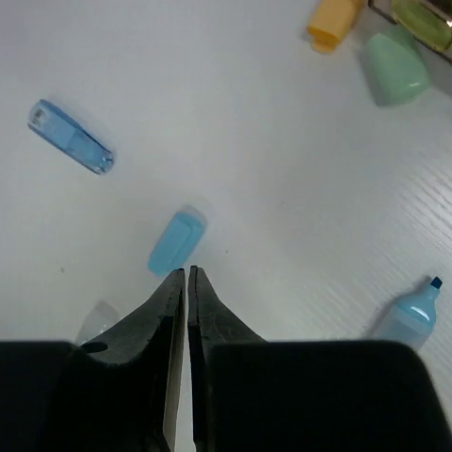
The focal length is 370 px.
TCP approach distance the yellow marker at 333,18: 16 centimeters
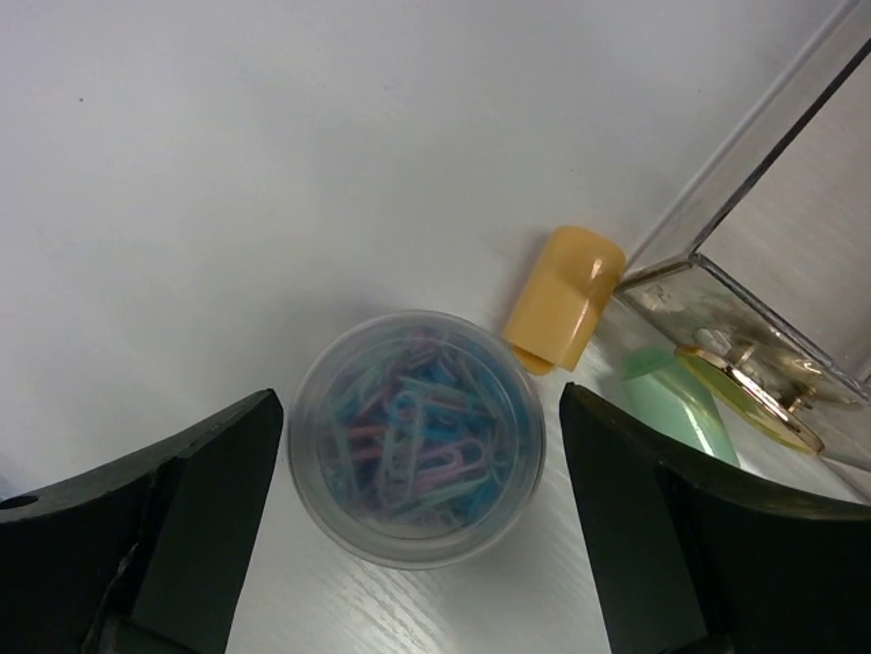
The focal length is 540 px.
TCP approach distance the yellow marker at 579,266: 4 centimeters
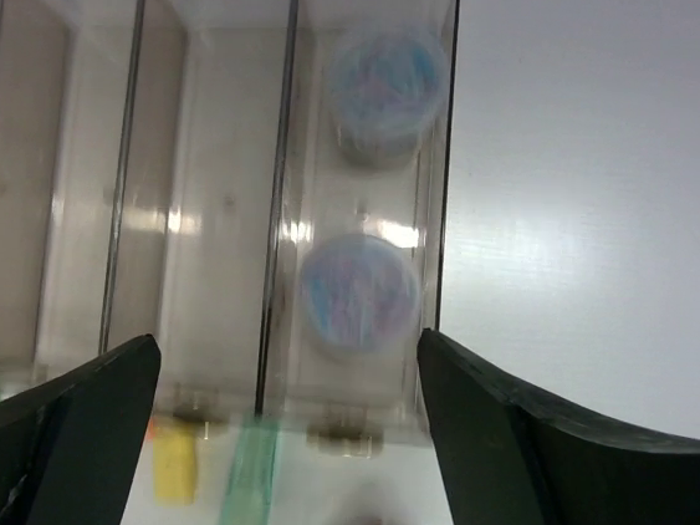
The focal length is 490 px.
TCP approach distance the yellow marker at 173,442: 3 centimeters
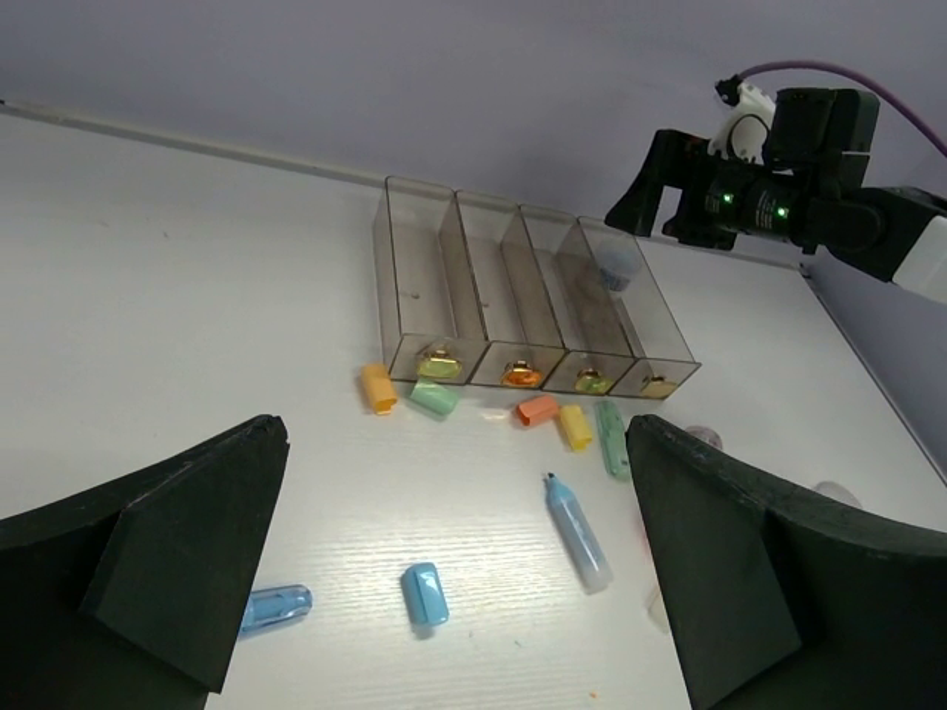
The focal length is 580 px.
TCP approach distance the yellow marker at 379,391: 21 centimeters
